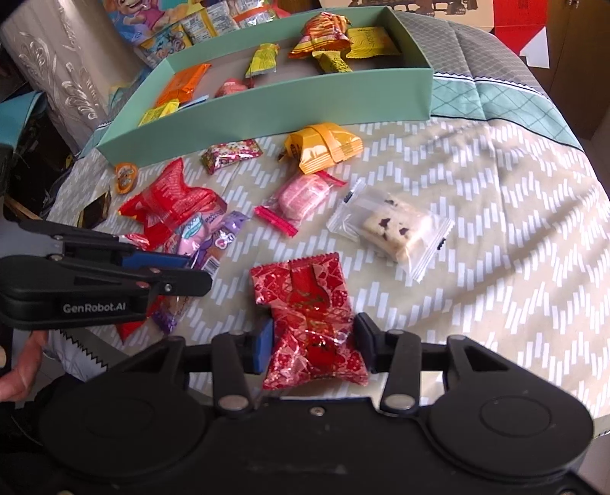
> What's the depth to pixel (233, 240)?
approx. 21.9 cm
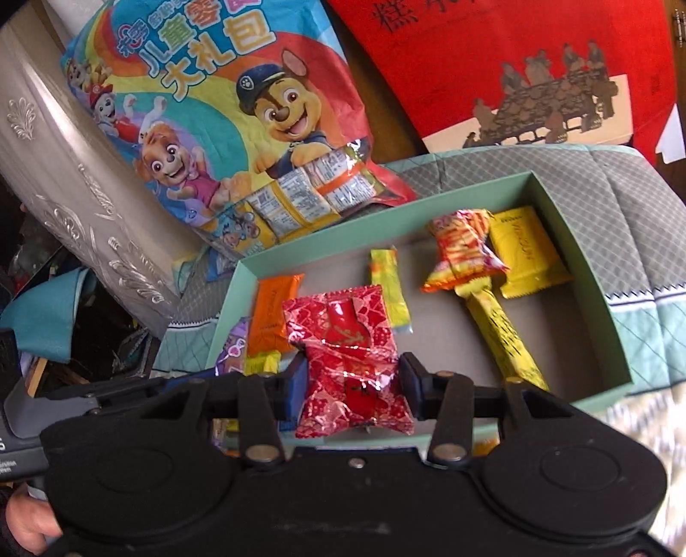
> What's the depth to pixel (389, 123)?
approx. 42.5 cm
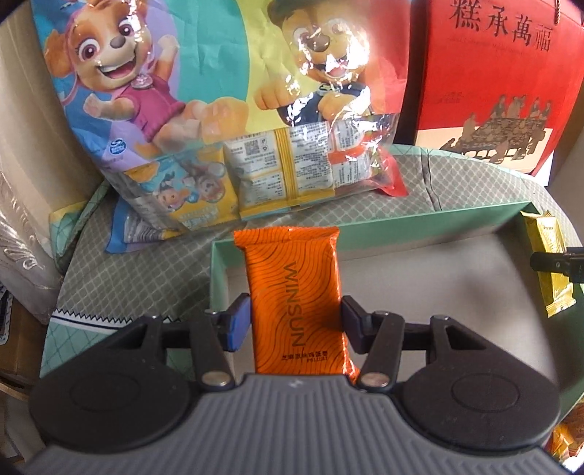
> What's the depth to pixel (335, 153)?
approx. 26.2 cm
